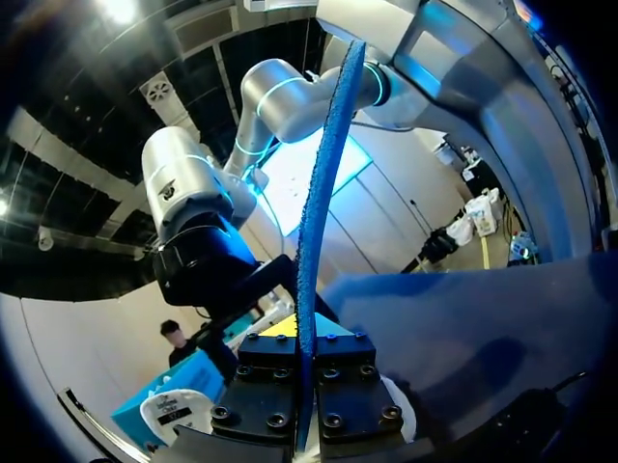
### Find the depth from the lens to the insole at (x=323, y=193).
0.2 feet

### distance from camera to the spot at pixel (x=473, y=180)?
5.4 feet

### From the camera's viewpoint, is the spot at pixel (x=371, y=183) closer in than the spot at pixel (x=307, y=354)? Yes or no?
No

